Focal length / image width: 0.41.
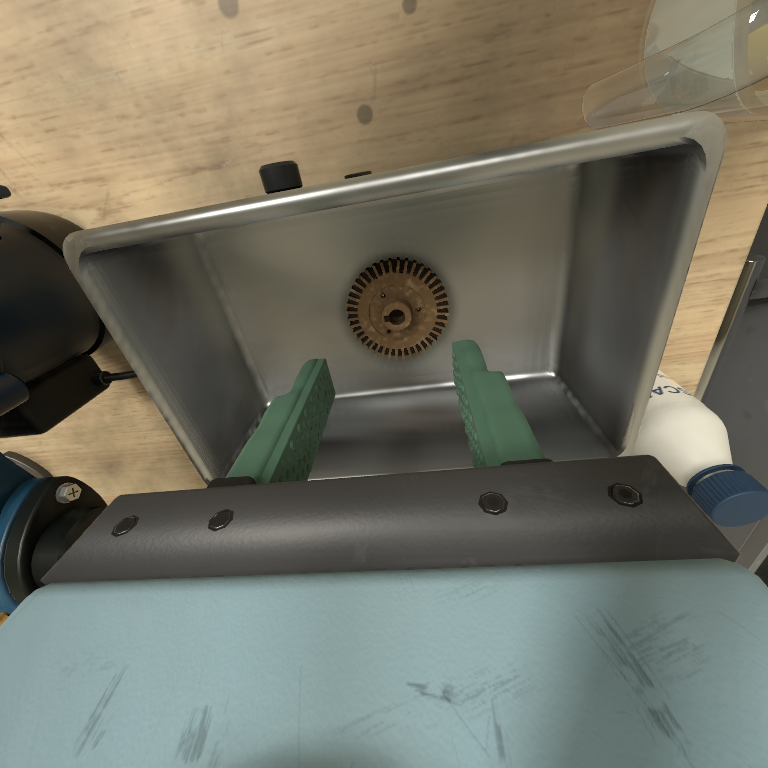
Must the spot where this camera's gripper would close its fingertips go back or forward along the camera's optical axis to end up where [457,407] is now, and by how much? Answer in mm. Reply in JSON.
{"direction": "forward", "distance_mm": 77}

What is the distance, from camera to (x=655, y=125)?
0.334 ft

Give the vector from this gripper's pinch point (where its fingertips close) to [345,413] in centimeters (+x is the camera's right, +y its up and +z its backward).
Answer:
(-3.1, -2.8, -9.2)

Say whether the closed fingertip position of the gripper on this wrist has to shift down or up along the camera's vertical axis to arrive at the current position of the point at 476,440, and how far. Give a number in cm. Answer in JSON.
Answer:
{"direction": "down", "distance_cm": 2.3}

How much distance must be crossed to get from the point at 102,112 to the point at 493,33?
270 millimetres

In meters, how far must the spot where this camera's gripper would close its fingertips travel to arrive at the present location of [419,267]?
0.084

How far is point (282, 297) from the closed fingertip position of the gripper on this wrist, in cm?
11.2

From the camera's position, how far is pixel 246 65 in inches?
8.65

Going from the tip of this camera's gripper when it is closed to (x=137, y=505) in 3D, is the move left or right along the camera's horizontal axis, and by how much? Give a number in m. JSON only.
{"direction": "left", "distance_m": 0.055}

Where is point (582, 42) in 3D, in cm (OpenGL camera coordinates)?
(12.2, 21.0, -20.5)

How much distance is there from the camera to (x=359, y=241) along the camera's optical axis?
20.2cm

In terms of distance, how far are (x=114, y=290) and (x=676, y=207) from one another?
0.224 metres

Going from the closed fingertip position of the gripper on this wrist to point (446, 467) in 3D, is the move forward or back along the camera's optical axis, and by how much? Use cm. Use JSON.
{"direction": "forward", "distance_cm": 3.3}

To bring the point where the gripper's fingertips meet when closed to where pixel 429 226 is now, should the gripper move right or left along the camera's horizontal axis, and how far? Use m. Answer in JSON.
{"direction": "right", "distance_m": 0.024}

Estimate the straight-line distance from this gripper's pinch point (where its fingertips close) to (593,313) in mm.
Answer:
118

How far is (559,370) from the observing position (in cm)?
23.5

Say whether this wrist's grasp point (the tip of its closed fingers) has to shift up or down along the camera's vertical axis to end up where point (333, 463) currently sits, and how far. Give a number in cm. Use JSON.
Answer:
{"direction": "down", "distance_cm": 5.5}

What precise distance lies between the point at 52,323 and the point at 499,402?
30.5 centimetres

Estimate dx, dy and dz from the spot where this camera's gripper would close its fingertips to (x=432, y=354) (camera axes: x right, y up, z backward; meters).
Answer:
(0.032, 0.014, -0.087)

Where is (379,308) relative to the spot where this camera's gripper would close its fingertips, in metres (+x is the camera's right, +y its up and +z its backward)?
(-0.006, 0.042, -0.063)
